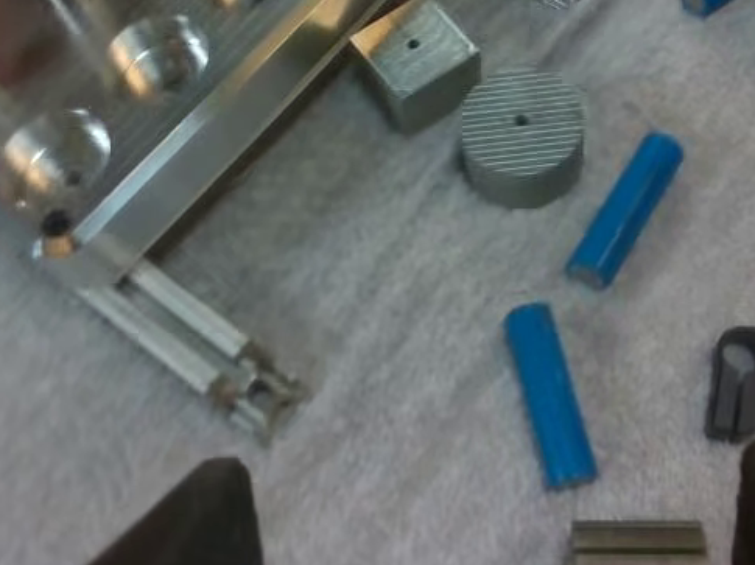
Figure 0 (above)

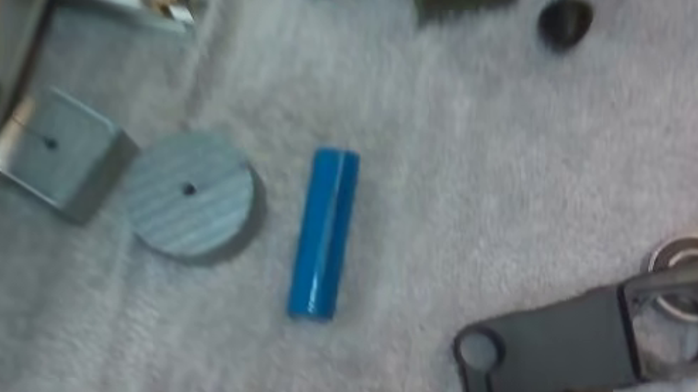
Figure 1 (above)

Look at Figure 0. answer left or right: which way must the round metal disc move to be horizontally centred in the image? left
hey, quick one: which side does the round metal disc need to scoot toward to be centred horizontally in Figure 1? right
